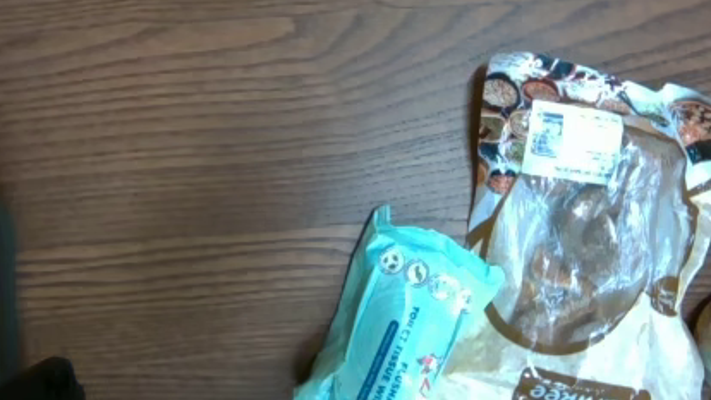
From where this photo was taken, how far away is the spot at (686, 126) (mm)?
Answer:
I'd estimate 301 millimetres.
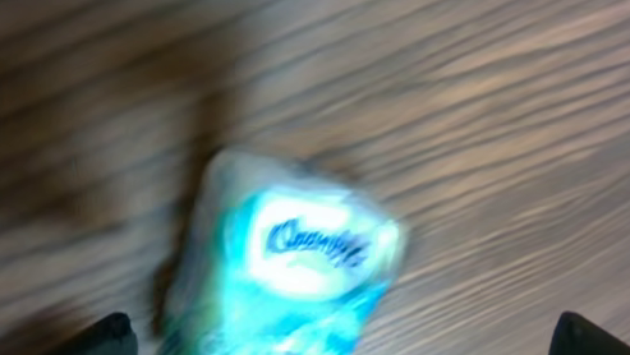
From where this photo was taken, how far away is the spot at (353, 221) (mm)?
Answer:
I'd estimate 106 millimetres.
